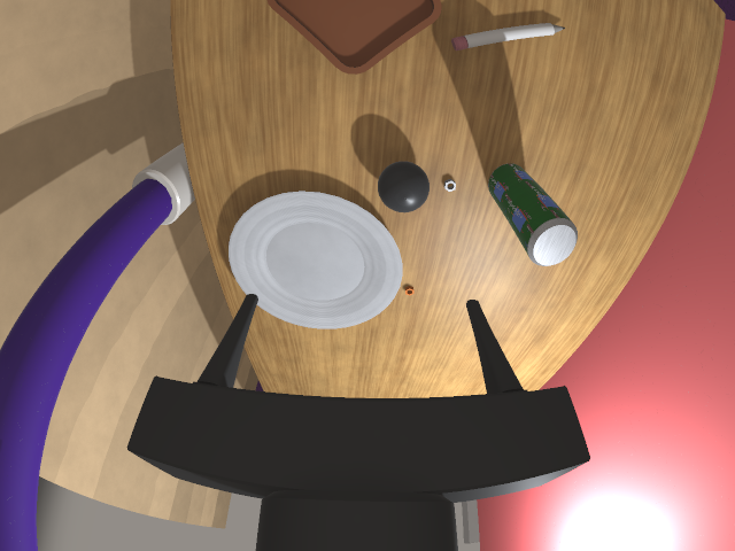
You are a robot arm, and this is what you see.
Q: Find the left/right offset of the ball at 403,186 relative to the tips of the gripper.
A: 3.8 cm to the right or so.
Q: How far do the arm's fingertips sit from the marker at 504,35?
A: About 28.9 cm from the marker at 504,35.
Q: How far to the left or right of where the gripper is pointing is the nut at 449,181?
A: From here, 9.7 cm to the right.
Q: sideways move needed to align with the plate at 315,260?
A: Around 7.2 cm to the left.
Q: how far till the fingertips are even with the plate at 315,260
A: Estimated 22.7 cm.
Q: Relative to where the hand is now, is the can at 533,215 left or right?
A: Easy: right.
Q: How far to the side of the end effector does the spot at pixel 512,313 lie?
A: 25.9 cm to the right, roughly.
